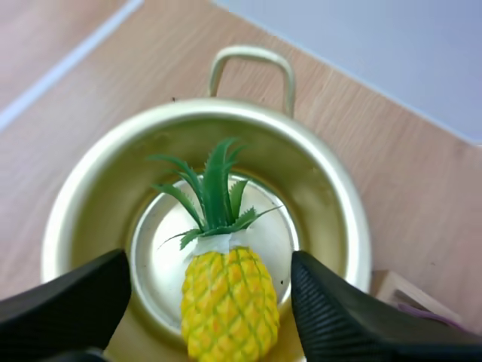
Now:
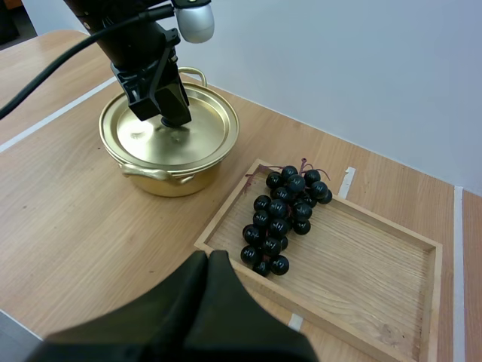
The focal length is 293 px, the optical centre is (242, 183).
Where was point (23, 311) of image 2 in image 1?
out of view
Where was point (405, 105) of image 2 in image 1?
out of view
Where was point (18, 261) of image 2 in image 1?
out of view
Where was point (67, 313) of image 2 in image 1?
out of view
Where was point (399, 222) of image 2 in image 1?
out of view
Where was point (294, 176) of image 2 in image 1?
out of view
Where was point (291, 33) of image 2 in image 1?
out of view
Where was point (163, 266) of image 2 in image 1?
out of view
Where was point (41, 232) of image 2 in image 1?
out of view
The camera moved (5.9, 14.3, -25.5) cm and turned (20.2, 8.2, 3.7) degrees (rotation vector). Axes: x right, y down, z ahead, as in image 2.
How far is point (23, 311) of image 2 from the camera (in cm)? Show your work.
In image 1: out of view, so can't triangulate
Depth by eye ~ 28.1 cm
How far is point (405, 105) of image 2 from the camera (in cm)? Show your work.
In image 1: out of view, so can't triangulate
Depth by eye ~ 41.9 cm
